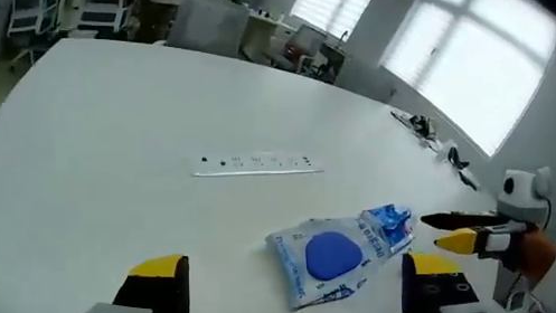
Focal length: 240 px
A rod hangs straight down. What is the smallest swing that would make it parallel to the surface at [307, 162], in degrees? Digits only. 90
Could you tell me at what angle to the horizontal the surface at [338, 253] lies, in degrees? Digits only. 2
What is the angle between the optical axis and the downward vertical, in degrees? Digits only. 56
